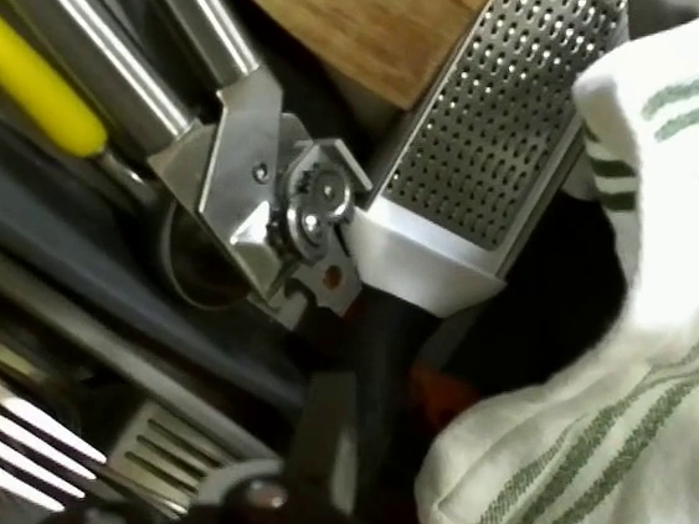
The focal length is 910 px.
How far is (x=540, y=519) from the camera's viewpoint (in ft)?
0.92

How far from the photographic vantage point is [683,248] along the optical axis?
20.4cm

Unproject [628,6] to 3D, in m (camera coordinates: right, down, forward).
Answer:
(0.088, -0.080, 0.285)

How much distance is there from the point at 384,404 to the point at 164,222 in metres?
0.10

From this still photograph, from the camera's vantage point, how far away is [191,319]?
27.3 centimetres

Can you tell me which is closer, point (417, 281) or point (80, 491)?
point (80, 491)

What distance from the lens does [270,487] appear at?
0.12 metres

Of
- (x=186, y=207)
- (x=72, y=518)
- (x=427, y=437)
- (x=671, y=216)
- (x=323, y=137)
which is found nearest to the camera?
(x=72, y=518)

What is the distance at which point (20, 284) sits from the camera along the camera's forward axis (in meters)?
0.24

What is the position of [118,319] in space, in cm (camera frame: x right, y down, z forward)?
(-6.4, 1.6, 26.1)

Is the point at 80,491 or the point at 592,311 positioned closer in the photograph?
the point at 80,491

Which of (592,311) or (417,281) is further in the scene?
(592,311)

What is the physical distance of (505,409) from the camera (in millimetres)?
262

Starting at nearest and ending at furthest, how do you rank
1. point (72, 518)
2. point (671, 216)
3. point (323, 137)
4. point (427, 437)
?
point (72, 518)
point (671, 216)
point (323, 137)
point (427, 437)

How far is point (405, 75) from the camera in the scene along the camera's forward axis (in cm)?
27.6

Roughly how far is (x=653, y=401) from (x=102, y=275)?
0.522ft

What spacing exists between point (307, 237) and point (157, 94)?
0.06 metres

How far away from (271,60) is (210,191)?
0.145ft

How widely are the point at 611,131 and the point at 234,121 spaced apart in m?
0.10

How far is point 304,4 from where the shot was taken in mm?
255

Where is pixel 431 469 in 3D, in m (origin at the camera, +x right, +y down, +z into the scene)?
(0.027, 0.069, 0.297)

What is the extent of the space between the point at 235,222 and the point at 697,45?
0.490 feet

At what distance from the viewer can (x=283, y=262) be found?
10.65 inches
